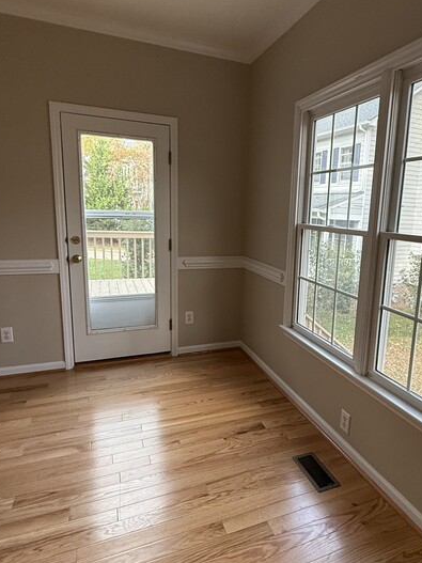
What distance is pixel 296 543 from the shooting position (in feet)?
4.88

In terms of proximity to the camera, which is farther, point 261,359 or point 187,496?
point 261,359

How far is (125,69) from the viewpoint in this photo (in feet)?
9.63

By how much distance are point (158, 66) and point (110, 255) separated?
158 cm

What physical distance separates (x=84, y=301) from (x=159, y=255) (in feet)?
2.33

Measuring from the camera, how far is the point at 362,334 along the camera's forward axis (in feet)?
5.91

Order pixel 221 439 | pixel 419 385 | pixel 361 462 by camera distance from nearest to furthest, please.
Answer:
pixel 419 385 < pixel 361 462 < pixel 221 439

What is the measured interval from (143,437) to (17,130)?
7.60 feet

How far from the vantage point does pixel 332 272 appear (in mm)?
2119

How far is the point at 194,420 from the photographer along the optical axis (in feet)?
7.84

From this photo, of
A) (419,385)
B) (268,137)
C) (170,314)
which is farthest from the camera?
(170,314)

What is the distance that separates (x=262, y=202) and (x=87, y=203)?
139 cm

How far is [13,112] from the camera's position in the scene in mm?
2808

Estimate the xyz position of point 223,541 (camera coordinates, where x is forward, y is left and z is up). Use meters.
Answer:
(1.53, -0.07, -1.08)

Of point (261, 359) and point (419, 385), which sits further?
point (261, 359)

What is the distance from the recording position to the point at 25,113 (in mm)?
2825

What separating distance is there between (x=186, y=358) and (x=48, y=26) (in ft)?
9.08

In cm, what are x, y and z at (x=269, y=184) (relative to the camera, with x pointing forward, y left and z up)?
(285, -49, 78)

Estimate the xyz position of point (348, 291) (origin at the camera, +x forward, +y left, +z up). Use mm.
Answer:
(1967, -796, -53)

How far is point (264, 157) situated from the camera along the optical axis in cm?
293

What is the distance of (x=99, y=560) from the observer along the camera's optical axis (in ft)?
4.93

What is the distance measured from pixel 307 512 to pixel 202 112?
9.79 ft

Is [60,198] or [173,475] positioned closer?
[173,475]
